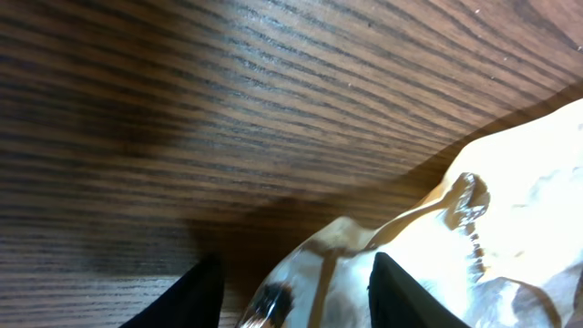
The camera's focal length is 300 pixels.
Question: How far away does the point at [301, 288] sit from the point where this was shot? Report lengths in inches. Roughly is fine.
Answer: about 4 inches

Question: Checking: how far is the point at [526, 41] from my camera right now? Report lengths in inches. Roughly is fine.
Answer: about 4 inches

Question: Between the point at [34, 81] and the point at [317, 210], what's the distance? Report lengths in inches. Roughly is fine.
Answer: about 3 inches

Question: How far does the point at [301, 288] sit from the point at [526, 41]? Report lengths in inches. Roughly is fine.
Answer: about 5 inches

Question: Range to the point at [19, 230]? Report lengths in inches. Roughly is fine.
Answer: about 3 inches

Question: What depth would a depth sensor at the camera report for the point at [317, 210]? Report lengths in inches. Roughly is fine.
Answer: about 4 inches

